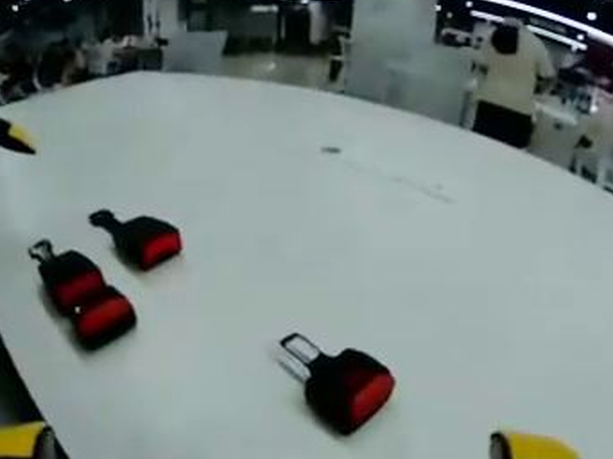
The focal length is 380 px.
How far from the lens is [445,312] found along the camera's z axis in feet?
1.154

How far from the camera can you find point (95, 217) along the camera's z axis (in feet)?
1.420

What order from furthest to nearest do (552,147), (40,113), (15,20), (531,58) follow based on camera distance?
(15,20) → (552,147) → (531,58) → (40,113)

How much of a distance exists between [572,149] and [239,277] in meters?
3.297

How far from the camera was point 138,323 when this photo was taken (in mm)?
293

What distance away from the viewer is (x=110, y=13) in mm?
4963

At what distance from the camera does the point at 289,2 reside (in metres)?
5.571

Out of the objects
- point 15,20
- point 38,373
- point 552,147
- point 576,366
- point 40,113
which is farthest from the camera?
point 15,20

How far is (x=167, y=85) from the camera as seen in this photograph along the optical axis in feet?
4.646

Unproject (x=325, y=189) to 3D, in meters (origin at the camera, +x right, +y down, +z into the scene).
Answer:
(0.029, -0.061, 0.576)

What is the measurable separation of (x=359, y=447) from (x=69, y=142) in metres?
0.837

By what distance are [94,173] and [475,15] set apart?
6.345 metres

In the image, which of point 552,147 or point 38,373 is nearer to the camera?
point 38,373

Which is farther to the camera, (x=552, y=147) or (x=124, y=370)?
(x=552, y=147)

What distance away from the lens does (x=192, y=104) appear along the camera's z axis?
41.58 inches

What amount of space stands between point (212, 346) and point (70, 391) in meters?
0.118

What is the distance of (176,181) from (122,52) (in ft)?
16.522

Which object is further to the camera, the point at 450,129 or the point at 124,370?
the point at 450,129

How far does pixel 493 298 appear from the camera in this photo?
1.254 ft

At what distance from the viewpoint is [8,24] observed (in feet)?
12.209

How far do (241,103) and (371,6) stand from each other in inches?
187.64

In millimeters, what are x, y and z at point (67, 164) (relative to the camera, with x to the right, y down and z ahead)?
(-439, -135, 602)

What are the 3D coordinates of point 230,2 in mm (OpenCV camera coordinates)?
(-1157, -3949, 5619)
